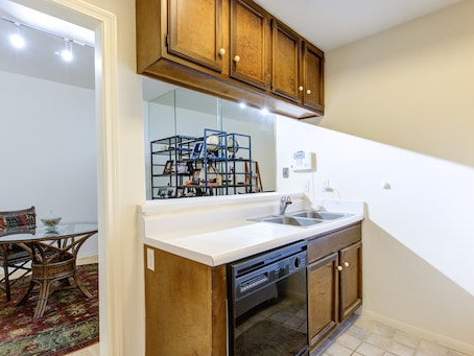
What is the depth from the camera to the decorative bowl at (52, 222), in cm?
279.9
